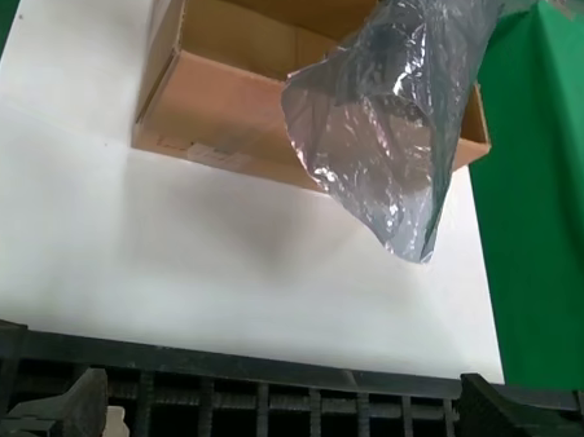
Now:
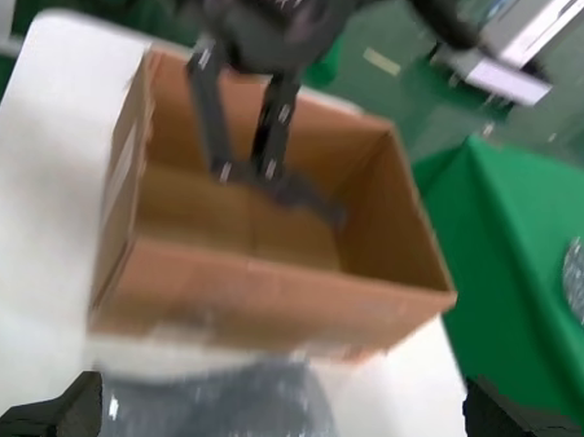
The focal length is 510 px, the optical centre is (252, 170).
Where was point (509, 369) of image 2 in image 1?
[528, 235]
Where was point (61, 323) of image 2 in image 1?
[108, 133]
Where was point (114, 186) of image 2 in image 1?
[162, 6]
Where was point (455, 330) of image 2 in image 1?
[482, 196]
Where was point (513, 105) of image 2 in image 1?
out of view
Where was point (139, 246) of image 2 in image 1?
[183, 56]
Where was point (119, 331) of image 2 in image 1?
[162, 145]
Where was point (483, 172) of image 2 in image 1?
[546, 40]
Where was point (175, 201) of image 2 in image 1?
[221, 31]
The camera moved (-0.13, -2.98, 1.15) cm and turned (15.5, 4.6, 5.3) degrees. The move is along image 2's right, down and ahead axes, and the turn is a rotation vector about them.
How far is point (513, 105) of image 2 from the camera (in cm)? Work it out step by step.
Match in image 1: out of view, so can't triangulate
Depth by eye: about 334.2 cm
